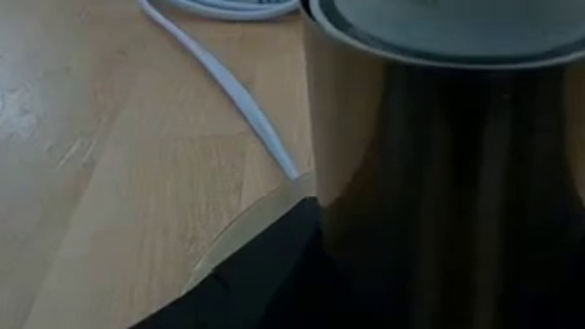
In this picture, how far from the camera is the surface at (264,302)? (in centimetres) The surface at (264,302) sits about 7.0 centimetres away.
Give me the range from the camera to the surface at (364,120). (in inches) I'd estimate 2.6 inches.
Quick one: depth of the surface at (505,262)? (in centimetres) I'd estimate 7.2 centimetres.
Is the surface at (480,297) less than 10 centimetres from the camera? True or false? True
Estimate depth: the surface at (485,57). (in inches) It's 2.3 inches away.
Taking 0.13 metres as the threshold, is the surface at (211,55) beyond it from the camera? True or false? True
